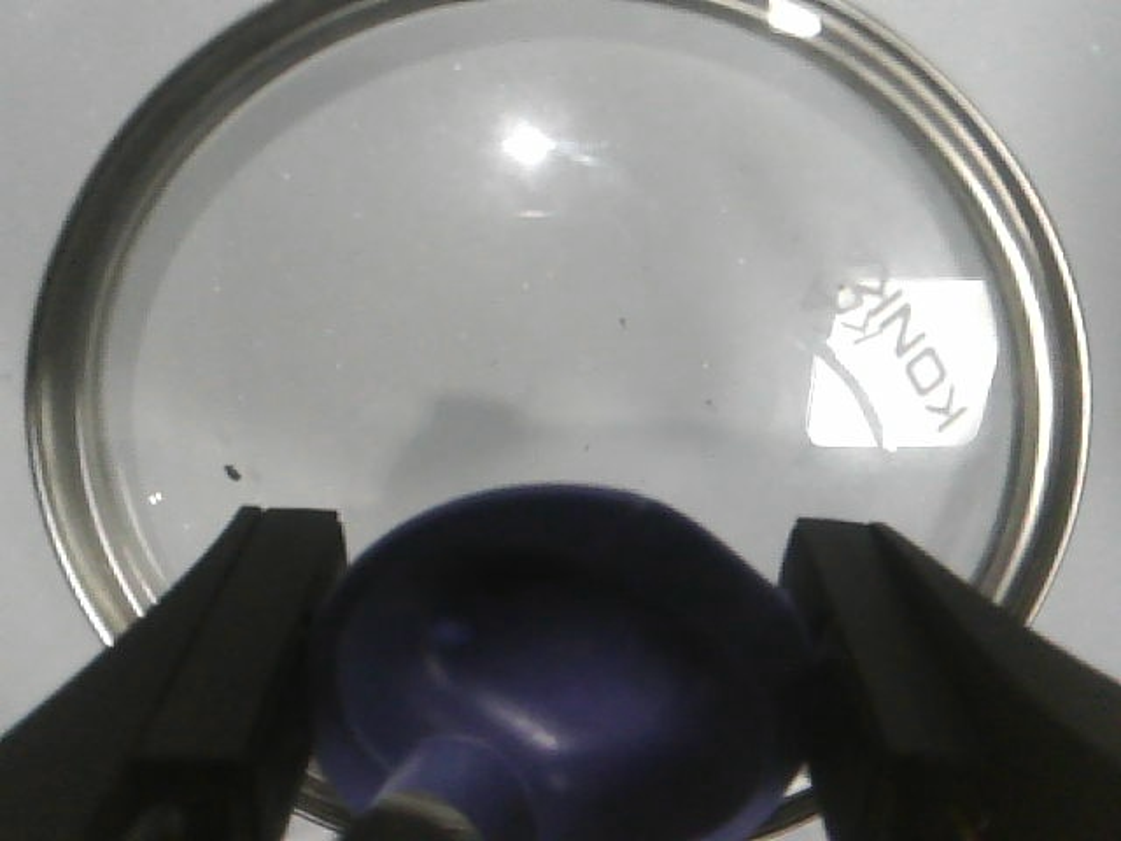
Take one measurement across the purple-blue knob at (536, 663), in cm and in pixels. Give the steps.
Actual size ≈ 5.2 cm
Opposite edges: (319, 663), (803, 663)
Size in pixels = 803 − 319 = 484 px
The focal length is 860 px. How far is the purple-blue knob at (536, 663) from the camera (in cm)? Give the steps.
Distance = focal length × actual size / size in pixels = 860 × 5.2 / 484 = 9.2 cm
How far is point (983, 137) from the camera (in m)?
0.13
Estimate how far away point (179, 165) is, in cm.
13.7
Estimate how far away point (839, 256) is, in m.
0.14
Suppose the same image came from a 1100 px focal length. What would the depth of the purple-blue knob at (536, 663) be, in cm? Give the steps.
Distance = focal length × actual size / size in pixels = 1100 × 5.2 / 484 = 11.8 cm
